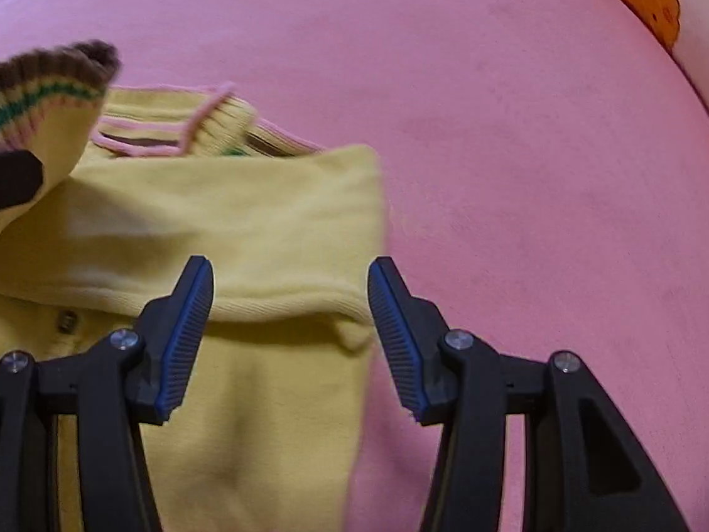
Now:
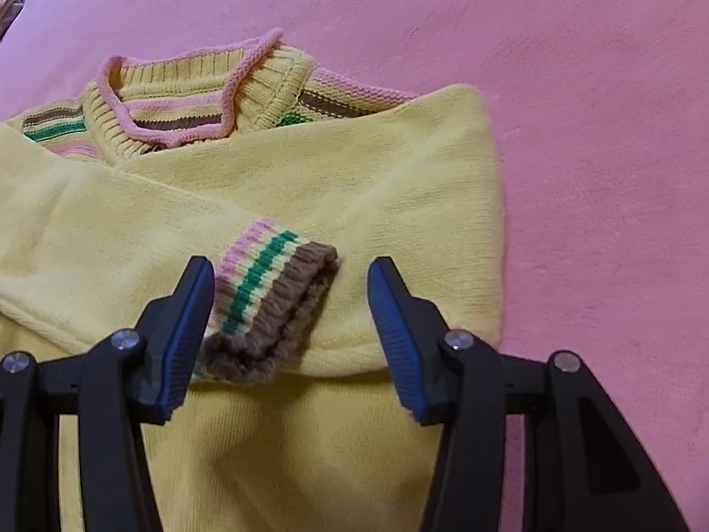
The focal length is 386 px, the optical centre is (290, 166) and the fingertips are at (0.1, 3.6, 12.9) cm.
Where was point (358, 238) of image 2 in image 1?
[281, 240]
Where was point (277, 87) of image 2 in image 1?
[228, 127]
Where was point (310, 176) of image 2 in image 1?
[248, 194]
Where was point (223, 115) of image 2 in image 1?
[181, 141]
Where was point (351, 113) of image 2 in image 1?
[280, 154]
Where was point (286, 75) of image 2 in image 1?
[236, 119]
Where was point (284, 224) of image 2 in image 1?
[224, 225]
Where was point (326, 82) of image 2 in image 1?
[264, 129]
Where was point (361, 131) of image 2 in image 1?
[288, 168]
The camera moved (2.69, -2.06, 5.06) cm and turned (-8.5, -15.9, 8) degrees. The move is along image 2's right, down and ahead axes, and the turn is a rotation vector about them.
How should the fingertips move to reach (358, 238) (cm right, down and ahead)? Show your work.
In image 1: (281, 240)
Lens distortion: small
With the camera's turn undone = (281, 240) rotated by (8.5, 15.9, -8) degrees = (396, 176)
Shift in y = 176 - 238 = -62 px
Pixels from centre = 176 - 166 = 10 px
Depth = (focal length * move down - pixels from centre * move ahead) / shift = (386 * (-2.06) - 10 * 5.06) / (-62) = (-795.16 - 50.6) / (-62) = -845.76 / (-62) = 13.6 cm
Right of the camera = (x - centre x) * depth / focal length = (358 - 290) * 13.6 / 386 = 2.4 cm
Down from the camera = (y - centre y) * depth / focal length = (238 - 166) * 13.6 / 386 = 2.5 cm
From the fingertips = (right, down, depth) - fingertips = (2.4, 2.5, 13.6) - (0.1, 3.6, 12.9) = (2.3, -1.1, 0.7) cm
Between the fingers? maybe
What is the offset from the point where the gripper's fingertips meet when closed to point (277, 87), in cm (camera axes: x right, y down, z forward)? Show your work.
In image 1: (228, 127)
Lens distortion: small
With the camera's turn undone = (228, 127) rotated by (8.5, 15.9, -8) degrees = (326, 70)
Shift in x = 326 - 277 = 49 px
Pixels from centre = 326 - 290 = 36 px
Depth = (focal length * move right - pixels from centre * move ahead) / shift = (386 * 2.69 - 36 * 5.06) / 49 = (1038.34 - 182.16) / 49 = 856.18 / 49 = 17.5 cm
Right of the camera = (x - centre x) * depth / focal length = (277 - 290) * 17.5 / 386 = -0.6 cm
Down from the camera = (y - centre y) * depth / focal length = (87 - 166) * 17.5 / 386 = -3.6 cm
From the fingertips = (right, down, depth) - fingertips = (-0.6, -3.6, 17.5) - (0.1, 3.6, 12.9) = (-0.7, -7.2, 4.6) cm
Between the fingers? no
